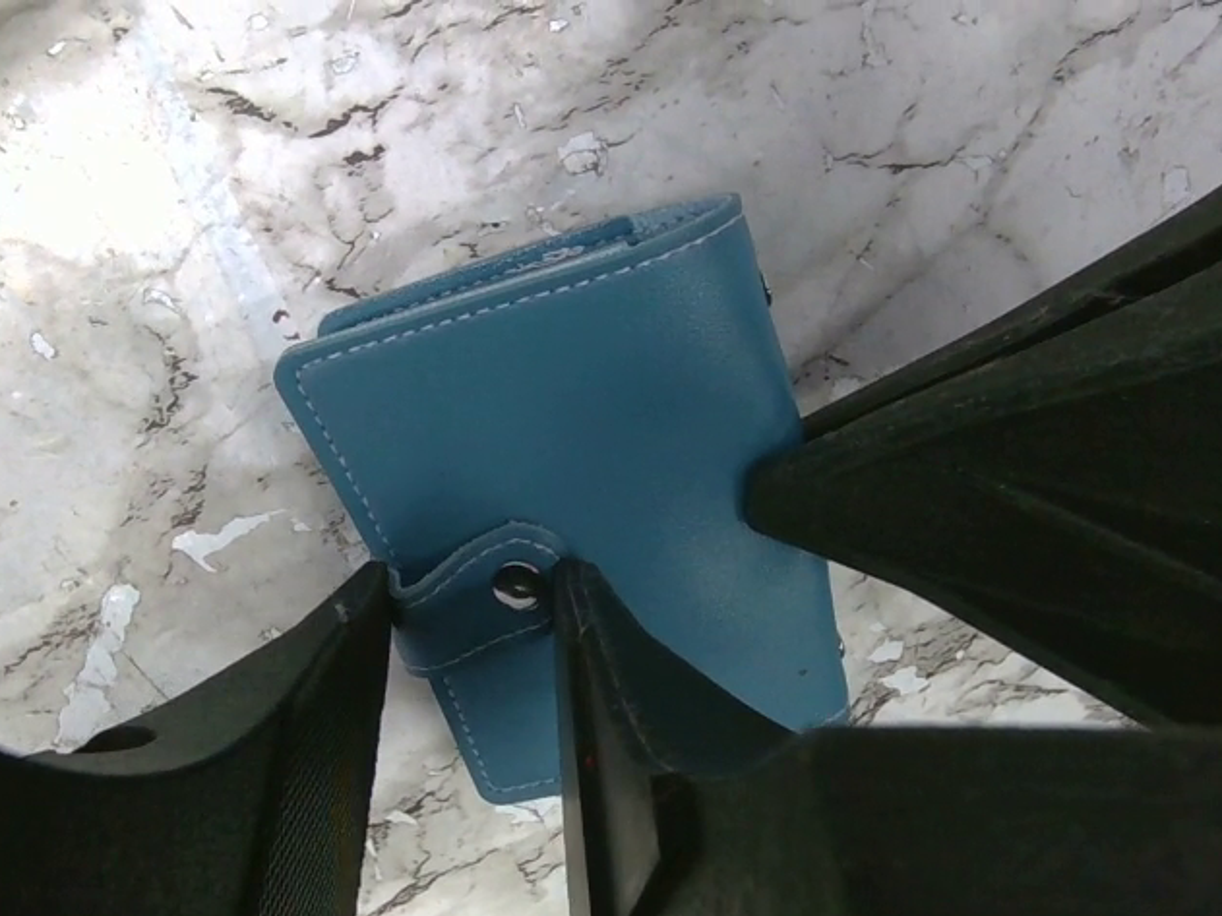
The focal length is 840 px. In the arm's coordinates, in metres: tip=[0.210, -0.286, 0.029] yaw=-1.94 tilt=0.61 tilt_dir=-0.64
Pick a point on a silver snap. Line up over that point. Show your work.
Silver snap: pixel (518, 578)
Where the gripper would land: (473, 579)
Gap right in the image ≈ 0.007 m
Gap up in the image ≈ 0.004 m
Image right, in the arm's axes = (cos(yaw), sin(yaw)) = (cos(-1.94), sin(-1.94)) = (-0.361, -0.933)
Image up, in the arm's axes = (-sin(yaw), cos(yaw)) = (0.933, -0.361)
Move = gap right × image right + gap up × image up = 0.007 × (-0.361, -0.933) + 0.004 × (0.933, -0.361) = (0.001, -0.008) m
Target = tip + move = (0.210, -0.286) + (0.001, -0.008) = (0.211, -0.294) m
Distance to move = √(0.001² + (-0.008)²) = 0.008 m
Already lined up (within 0.02 m)? 0.008 < 0.02, so yes
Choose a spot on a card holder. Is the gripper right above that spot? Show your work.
Card holder: pixel (595, 428)
Where the gripper would land: (473, 579)
Gap right in the image ≈ 0.019 m
Gap up in the image ≈ 0.030 m
Image right, in the arm's axes = (cos(yaw), sin(yaw)) = (cos(-1.94), sin(-1.94)) = (-0.361, -0.933)
Image up, in the arm's axes = (-sin(yaw), cos(yaw)) = (0.933, -0.361)
Move = gap right × image right + gap up × image up = 0.019 × (-0.361, -0.933) + 0.030 × (0.933, -0.361) = (0.021, -0.029) m
Target = tip + move = (0.210, -0.286) + (0.021, -0.029) = (0.231, -0.315) m
Distance to move = √(0.021² + (-0.029)²) = 0.036 m
Lined up (within 0.02 m)? 0.036 ≥ 0.02, so no
